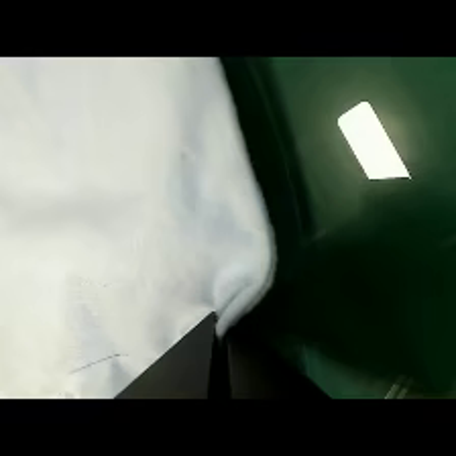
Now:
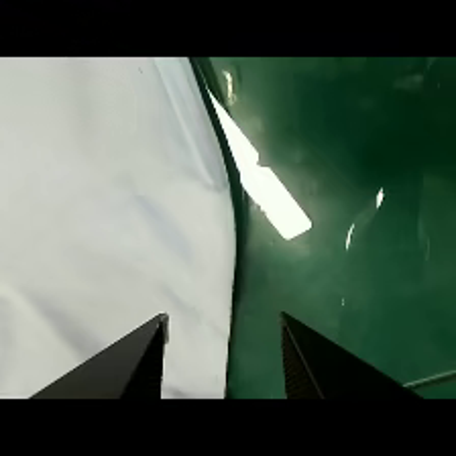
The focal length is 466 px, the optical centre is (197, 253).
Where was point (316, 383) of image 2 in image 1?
on the gripper
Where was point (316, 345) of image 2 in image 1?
on the gripper
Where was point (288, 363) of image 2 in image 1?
on the gripper
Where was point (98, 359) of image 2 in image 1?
on the gripper
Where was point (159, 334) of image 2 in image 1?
on the gripper
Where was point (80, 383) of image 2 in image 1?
on the gripper
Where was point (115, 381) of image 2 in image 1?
on the gripper
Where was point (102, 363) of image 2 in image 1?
on the gripper
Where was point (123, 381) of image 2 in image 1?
on the gripper
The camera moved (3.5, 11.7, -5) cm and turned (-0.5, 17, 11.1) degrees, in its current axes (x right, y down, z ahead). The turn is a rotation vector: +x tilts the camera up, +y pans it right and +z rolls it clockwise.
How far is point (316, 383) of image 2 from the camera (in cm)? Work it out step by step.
Same point in image 1: it moves with the camera, so can't triangulate
Depth by eye ≈ 12.2 cm
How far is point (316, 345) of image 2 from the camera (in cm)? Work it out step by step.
Same point in image 1: it moves with the camera, so can't triangulate
Depth by eye ≈ 13.5 cm
